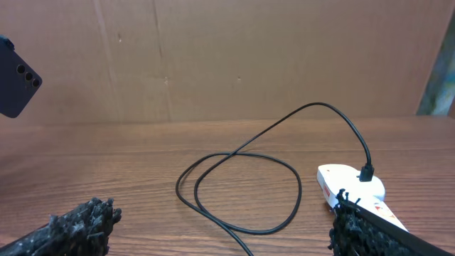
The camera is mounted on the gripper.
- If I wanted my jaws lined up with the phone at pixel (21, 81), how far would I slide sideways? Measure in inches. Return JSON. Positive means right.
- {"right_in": -11.7}
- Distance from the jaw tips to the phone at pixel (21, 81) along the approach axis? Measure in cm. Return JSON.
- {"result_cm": 25.3}
